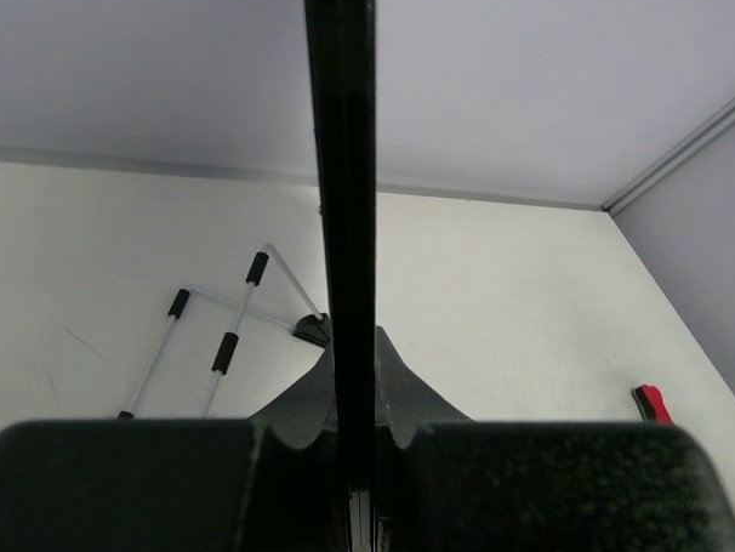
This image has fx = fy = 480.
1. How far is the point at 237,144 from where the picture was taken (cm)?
It's 53 cm away.
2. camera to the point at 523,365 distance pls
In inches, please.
Roughly 23 in.
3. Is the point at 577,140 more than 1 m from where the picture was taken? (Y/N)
N
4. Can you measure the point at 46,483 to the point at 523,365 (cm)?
Roughly 60 cm in a straight line.
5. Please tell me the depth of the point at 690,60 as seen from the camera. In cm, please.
I'd estimate 68 cm.
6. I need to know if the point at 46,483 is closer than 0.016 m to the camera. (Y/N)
N
